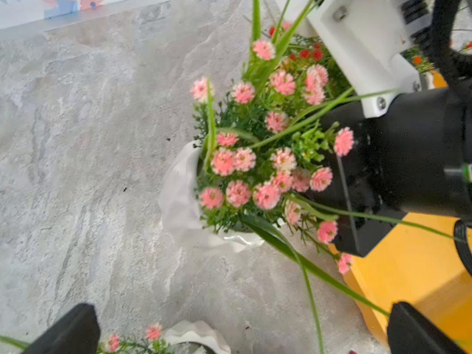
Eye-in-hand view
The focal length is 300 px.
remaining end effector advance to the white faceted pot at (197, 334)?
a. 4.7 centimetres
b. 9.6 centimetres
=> b. 9.6 centimetres
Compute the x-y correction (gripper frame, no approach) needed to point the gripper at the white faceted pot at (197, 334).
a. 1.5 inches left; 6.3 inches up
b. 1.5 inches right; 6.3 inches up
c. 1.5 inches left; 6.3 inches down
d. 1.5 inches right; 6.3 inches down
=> c. 1.5 inches left; 6.3 inches down
